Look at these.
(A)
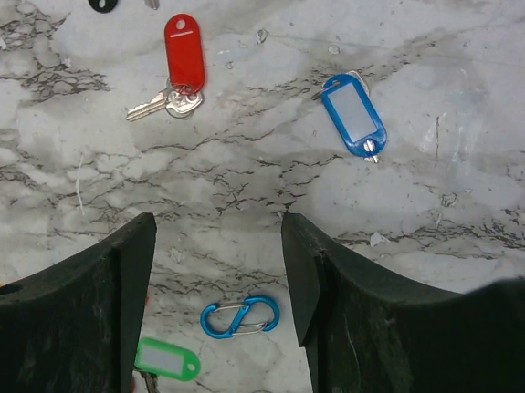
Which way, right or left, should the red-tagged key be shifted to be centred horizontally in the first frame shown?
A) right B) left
A
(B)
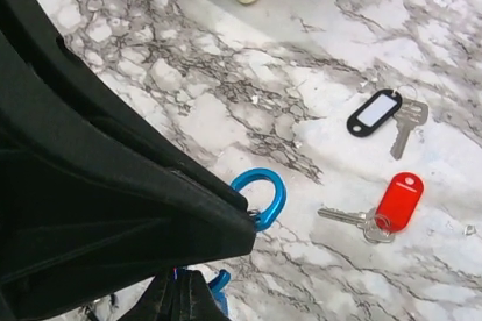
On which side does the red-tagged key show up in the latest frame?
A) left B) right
B
